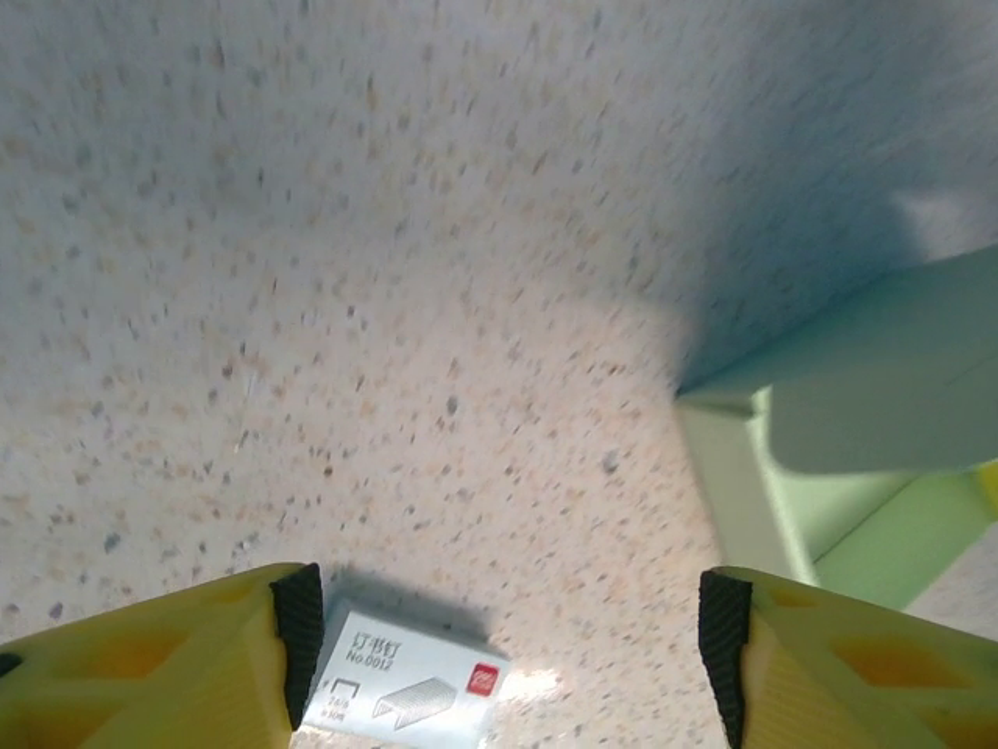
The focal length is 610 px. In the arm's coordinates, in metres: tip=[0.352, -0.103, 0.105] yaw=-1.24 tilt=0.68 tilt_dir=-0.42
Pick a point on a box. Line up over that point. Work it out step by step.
Box: pixel (396, 682)
Where the gripper would land: (353, 496)
Gap right in the image ≈ 0.008 m
Gap up in the image ≈ -0.050 m
Image right, in the arm's axes = (cos(yaw), sin(yaw)) = (cos(-1.24), sin(-1.24)) = (0.325, -0.946)
Image up, in the arm's axes = (-sin(yaw), cos(yaw)) = (0.946, 0.325)
Move = gap right × image right + gap up × image up = 0.008 × (0.325, -0.946) + (-0.050) × (0.946, 0.325) = (-0.045, -0.024) m
New position = tip + move = (0.352, -0.103) + (-0.045, -0.024) = (0.307, -0.127) m
Length of the move = √((-0.045)² + (-0.024)²) = 0.051 m
Lined up already (within 0.02 m)? 0.051 ≥ 0.02, so no
